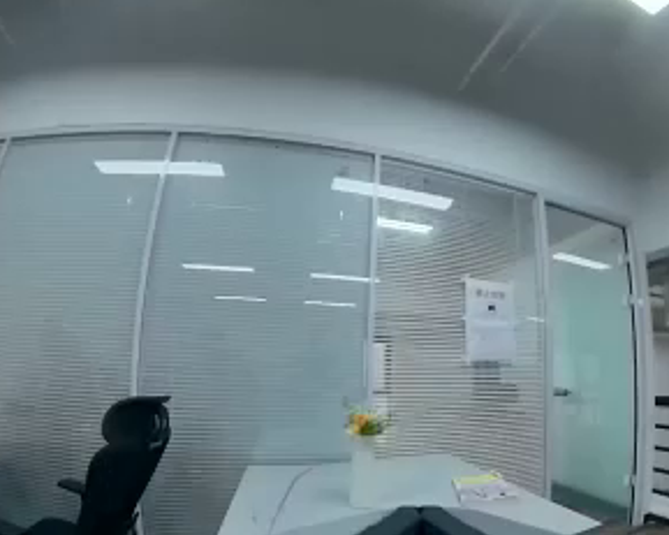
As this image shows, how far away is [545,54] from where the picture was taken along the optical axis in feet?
7.071

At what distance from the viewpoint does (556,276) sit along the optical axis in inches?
77.65

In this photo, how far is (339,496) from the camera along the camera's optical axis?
1036 millimetres

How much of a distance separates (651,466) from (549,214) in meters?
2.040

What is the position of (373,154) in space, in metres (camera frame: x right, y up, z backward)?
(0.207, 0.646, -1.985)

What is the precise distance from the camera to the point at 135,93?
1.943 meters

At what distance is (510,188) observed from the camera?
2.075 metres

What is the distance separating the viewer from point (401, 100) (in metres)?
2.159

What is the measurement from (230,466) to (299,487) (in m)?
0.471

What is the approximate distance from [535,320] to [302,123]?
178.0 centimetres

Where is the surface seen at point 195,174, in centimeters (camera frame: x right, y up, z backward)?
(-72.0, 48.6, -184.2)

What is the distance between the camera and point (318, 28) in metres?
2.237

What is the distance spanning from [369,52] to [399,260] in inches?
57.93

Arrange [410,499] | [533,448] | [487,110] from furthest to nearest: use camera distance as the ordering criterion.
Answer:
[487,110] > [533,448] > [410,499]

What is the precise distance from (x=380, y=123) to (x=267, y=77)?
72.8cm

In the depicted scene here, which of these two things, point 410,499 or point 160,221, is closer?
point 410,499

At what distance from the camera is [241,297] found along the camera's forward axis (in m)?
1.685

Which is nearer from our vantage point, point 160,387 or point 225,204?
point 160,387

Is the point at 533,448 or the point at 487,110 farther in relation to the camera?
the point at 487,110

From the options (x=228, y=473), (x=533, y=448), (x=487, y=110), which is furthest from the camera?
(x=487, y=110)

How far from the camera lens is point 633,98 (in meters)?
2.174

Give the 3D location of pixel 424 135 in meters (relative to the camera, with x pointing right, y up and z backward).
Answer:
(0.527, 0.830, -2.103)

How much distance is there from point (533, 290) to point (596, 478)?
4.524 feet
